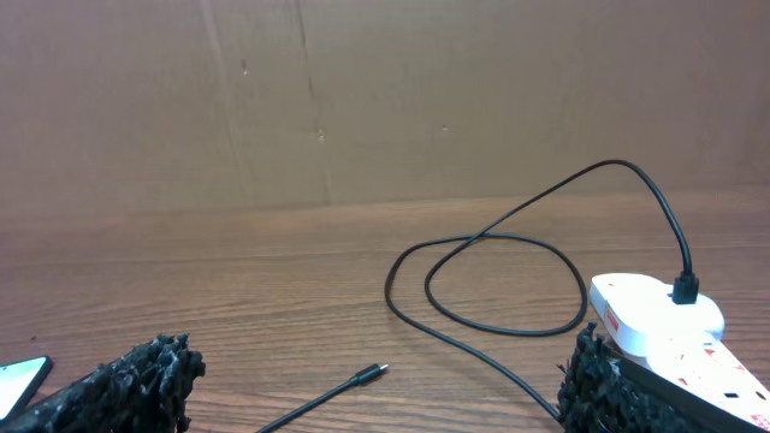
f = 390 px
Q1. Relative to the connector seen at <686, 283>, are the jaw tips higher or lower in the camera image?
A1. Lower

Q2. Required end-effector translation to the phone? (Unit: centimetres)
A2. left: 32.9, then down: 20.8, then forward: 18.7

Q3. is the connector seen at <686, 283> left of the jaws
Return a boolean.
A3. False

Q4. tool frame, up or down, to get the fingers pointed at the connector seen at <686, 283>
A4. down

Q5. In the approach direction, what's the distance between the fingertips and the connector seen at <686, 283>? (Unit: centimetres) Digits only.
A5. 16.4

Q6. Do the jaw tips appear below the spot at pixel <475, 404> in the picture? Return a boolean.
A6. False

